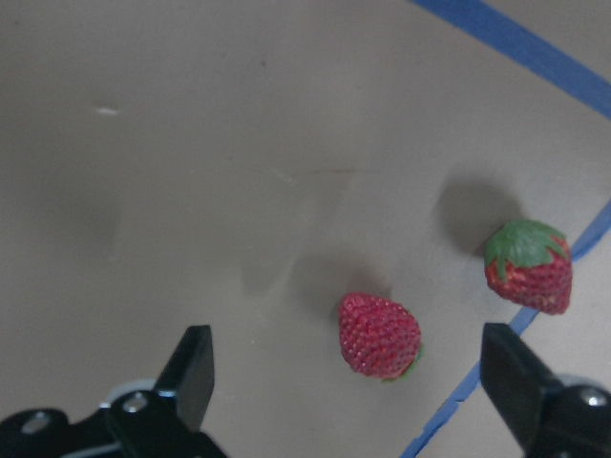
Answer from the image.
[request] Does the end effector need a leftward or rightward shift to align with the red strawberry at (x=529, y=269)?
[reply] right
